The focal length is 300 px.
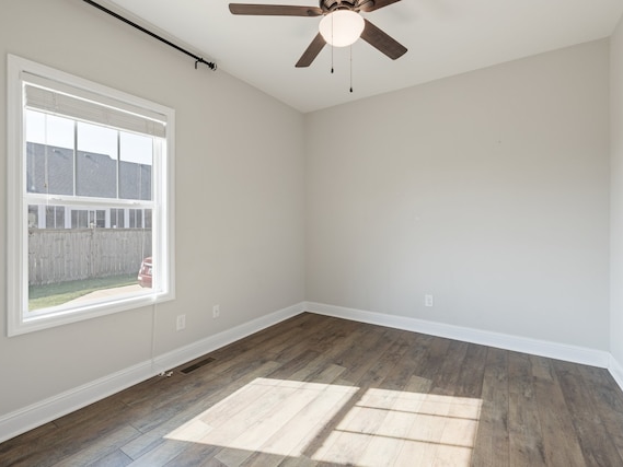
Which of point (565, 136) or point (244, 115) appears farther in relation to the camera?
point (244, 115)

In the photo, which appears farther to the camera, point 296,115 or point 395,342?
point 296,115

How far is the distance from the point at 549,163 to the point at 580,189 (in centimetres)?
34

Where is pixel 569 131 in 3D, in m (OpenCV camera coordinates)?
(2.30, -0.90, 2.66)

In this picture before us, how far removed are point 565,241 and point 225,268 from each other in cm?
322

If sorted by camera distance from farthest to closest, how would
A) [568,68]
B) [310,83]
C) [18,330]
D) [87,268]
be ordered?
[310,83] > [568,68] > [87,268] > [18,330]

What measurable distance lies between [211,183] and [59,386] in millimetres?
1905

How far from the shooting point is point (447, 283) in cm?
327

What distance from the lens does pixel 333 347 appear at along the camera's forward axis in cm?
308

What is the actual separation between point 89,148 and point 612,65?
4.16m

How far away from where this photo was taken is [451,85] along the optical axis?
3206 millimetres

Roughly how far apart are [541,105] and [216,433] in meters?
3.71

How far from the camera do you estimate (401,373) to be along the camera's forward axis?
2541 millimetres

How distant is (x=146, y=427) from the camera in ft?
6.20

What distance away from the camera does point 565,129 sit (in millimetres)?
2677

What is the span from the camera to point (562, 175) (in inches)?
106

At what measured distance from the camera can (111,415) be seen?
6.60 ft

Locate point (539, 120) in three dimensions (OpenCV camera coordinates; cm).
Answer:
(212, -105, 278)

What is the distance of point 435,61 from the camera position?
293 cm

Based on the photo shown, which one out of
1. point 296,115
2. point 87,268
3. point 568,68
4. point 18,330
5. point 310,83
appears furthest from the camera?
point 296,115

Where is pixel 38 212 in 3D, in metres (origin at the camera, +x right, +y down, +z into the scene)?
(-1.74, -0.13, 1.99)

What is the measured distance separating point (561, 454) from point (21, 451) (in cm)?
294

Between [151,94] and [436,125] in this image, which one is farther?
[436,125]
